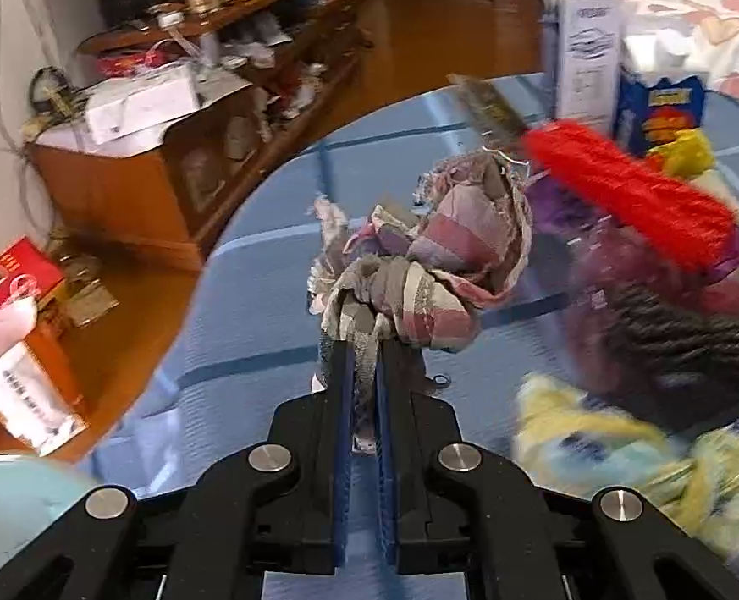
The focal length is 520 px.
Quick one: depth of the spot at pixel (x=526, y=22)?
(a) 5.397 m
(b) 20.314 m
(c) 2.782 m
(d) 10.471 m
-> c
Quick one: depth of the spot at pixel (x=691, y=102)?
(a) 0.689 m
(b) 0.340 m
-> b
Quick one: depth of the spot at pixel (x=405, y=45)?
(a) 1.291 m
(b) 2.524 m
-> b
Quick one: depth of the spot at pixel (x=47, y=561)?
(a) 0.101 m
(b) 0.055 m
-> b
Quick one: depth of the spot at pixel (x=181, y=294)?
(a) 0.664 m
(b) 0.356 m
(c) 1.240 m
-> c
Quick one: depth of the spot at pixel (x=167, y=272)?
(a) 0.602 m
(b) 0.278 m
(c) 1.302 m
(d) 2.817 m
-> c
